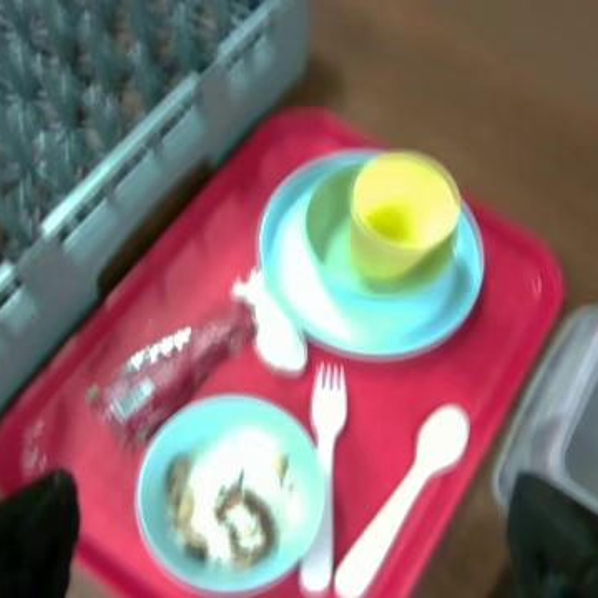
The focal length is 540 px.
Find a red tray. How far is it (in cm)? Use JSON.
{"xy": [173, 289], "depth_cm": 43.9}
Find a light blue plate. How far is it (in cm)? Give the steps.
Position in the image: (221, 414)
Edge pixels: (137, 495), (324, 495)
Size in the image = 324 − 137 = 187 px
Physical size ≈ 12.4 cm
Distance = focal length × physical size / size in the image = 540 × 12.4 / 187 = 35.8 cm
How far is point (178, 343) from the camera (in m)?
0.42
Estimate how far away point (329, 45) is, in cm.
55.3
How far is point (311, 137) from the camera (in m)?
0.50
